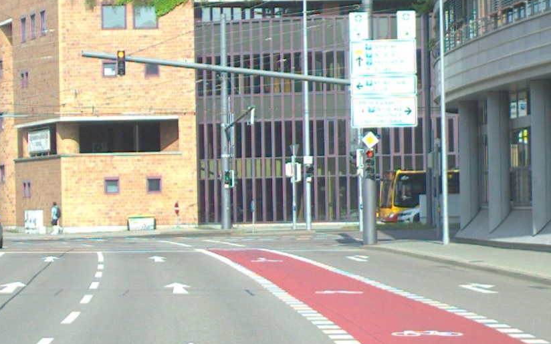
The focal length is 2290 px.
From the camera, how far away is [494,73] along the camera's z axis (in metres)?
63.7

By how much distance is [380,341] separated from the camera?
23.2 meters

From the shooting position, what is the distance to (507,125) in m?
64.3

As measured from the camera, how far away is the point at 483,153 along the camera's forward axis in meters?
70.2

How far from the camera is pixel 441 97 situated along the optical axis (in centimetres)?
7689

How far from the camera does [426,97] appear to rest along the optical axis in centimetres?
7705

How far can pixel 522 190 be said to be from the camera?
210 feet

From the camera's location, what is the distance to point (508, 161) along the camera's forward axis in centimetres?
6417

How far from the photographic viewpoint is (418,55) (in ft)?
253
